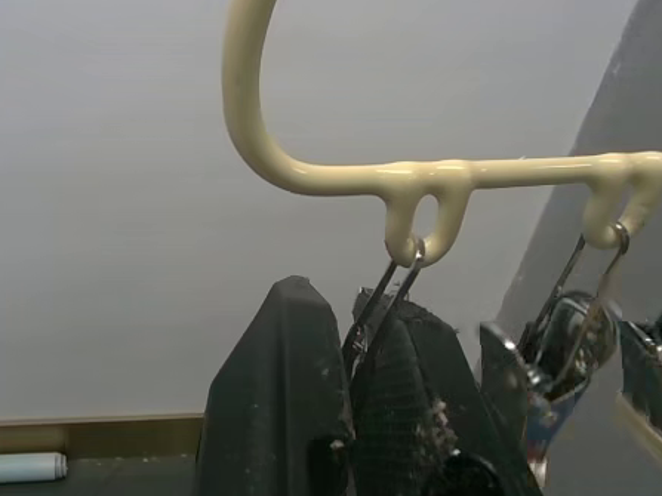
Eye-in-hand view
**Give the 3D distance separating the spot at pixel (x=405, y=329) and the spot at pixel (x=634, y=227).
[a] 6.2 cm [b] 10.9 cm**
[b] 10.9 cm

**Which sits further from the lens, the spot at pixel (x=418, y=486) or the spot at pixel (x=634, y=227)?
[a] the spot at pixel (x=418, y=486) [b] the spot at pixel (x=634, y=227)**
[b] the spot at pixel (x=634, y=227)

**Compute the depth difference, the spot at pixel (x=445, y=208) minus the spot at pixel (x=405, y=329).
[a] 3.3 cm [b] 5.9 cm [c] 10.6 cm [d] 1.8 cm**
[a] 3.3 cm

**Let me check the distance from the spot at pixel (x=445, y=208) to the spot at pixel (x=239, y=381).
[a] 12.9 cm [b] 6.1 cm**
[b] 6.1 cm

